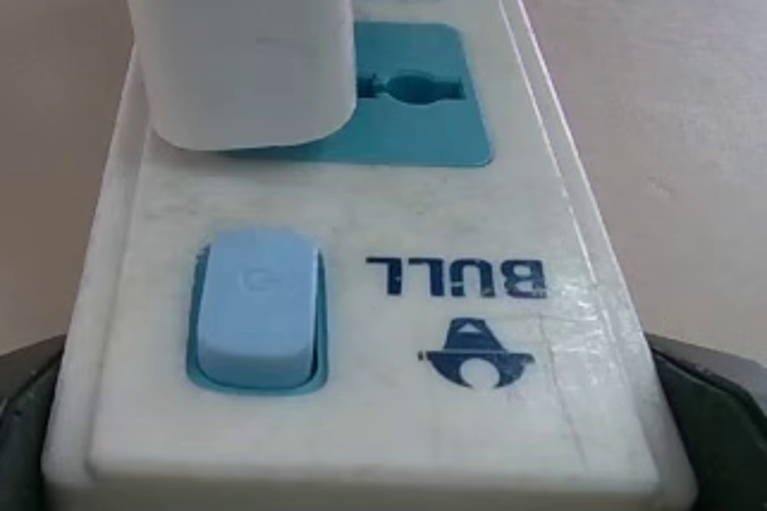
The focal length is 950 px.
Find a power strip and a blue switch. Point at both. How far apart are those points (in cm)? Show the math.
Power strip: pixel (481, 447), depth ~ 8.2 cm
Blue switch: pixel (259, 304), depth ~ 8.9 cm
Gap across the image ~ 2.3 cm
Depth gap = 8.9 - 8.2 = 0.7 cm
Straight-line distance = sqrt(gap across the image**2 + depth gap**2) = sqrt(2.3**2 + 0.7**2) = 2.4 cm
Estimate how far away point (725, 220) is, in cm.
15.5
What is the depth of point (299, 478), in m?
0.080
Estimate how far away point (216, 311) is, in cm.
8.8
